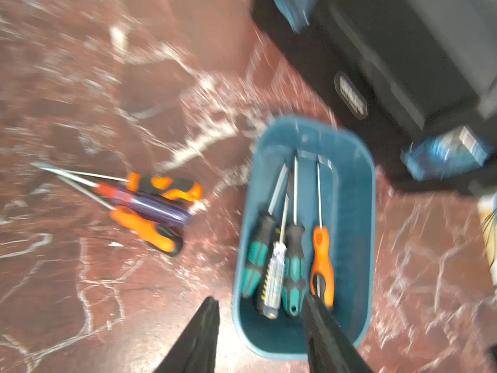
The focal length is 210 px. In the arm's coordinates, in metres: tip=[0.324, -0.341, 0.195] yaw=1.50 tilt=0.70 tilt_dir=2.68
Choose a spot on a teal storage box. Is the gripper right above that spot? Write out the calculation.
Teal storage box: pixel (275, 338)
Spot straight below the gripper: (216, 252)
Gap right in the picture ≈ 0.062 m
Gap up in the picture ≈ -0.083 m
Picture right, in the arm's axes = (cos(yaw), sin(yaw)) = (cos(1.50), sin(1.50)) = (0.071, 0.997)
Picture up, in the arm's axes = (-sin(yaw), cos(yaw)) = (-0.997, 0.071)
Move = gap right × picture right + gap up × picture up = 0.062 × (0.071, 0.997) + (-0.083) × (-0.997, 0.071) = (0.087, 0.056) m
New position = tip + move = (0.324, -0.341) + (0.087, 0.056) = (0.411, -0.285) m
Length of the move = √(0.087² + 0.056²) = 0.103 m
Lined up (within 0.02 m)? 0.103 ≥ 0.02, so no
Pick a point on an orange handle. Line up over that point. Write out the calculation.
Orange handle: pixel (152, 232)
Spot straight below the gripper: (216, 252)
Gap right in the picture ≈ -0.072 m
Gap up in the picture ≈ 0.025 m
Picture right, in the arm's axes = (cos(yaw), sin(yaw)) = (cos(1.50), sin(1.50)) = (0.071, 0.997)
Picture up, in the arm's axes = (-sin(yaw), cos(yaw)) = (-0.997, 0.071)
Move = gap right × picture right + gap up × picture up = -0.072 × (0.071, 0.997) + 0.025 × (-0.997, 0.071) = (-0.030, -0.070) m
New position = tip + move = (0.324, -0.341) + (-0.030, -0.070) = (0.294, -0.411) m
Length of the move = √((-0.030)² + (-0.070)²) = 0.076 m
Lined up already (within 0.02 m)? 0.076 ≥ 0.02, so no
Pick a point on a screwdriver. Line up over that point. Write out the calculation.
Screwdriver: pixel (322, 275)
Spot straight below the gripper: (216, 252)
Gap right in the picture ≈ 0.134 m
Gap up in the picture ≈ -0.029 m
Picture right, in the arm's axes = (cos(yaw), sin(yaw)) = (cos(1.50), sin(1.50)) = (0.071, 0.997)
Picture up, in the arm's axes = (-sin(yaw), cos(yaw)) = (-0.997, 0.071)
Move = gap right × picture right + gap up × picture up = 0.134 × (0.071, 0.997) + (-0.029) × (-0.997, 0.071) = (0.038, 0.132) m
New position = tip + move = (0.324, -0.341) + (0.038, 0.132) = (0.362, -0.209) m
Length of the move = √(0.038² + 0.132²) = 0.137 m
Lined up already (within 0.02 m)? 0.137 ≥ 0.02, so no
